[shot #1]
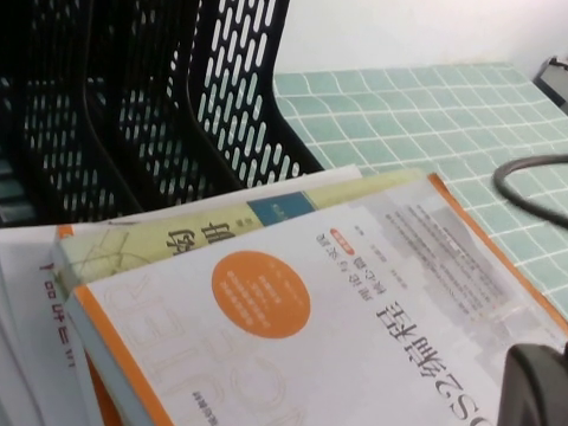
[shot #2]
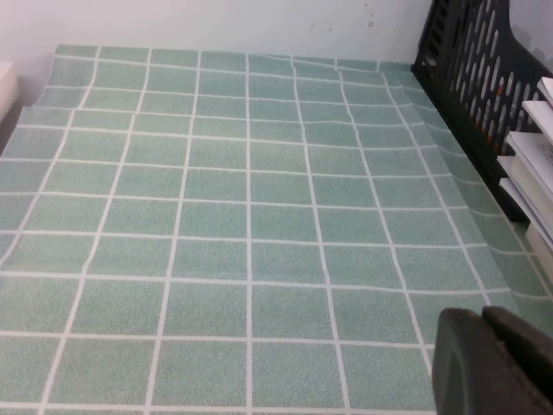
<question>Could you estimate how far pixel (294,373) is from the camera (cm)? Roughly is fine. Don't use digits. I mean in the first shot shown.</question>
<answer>thirty-three centimetres</answer>
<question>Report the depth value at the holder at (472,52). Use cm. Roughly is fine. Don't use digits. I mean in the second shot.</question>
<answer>forty-seven centimetres</answer>
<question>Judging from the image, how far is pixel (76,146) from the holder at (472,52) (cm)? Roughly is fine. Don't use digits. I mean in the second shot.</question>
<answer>thirty-five centimetres</answer>
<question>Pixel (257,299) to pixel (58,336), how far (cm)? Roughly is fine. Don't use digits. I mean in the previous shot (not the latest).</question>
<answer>ten centimetres</answer>
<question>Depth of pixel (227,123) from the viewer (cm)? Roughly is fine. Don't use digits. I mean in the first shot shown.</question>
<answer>sixty-three centimetres</answer>
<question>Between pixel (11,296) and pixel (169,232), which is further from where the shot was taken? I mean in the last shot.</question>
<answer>pixel (169,232)</answer>
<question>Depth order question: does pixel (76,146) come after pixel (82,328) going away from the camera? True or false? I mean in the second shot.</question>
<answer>true</answer>
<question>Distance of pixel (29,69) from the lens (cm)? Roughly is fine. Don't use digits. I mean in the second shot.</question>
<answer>fifty-six centimetres</answer>
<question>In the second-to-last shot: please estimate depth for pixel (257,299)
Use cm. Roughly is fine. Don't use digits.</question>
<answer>thirty-five centimetres</answer>
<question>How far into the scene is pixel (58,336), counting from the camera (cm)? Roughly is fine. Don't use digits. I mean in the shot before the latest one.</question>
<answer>thirty-five centimetres</answer>
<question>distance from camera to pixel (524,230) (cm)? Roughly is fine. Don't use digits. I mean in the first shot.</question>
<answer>eighty centimetres</answer>
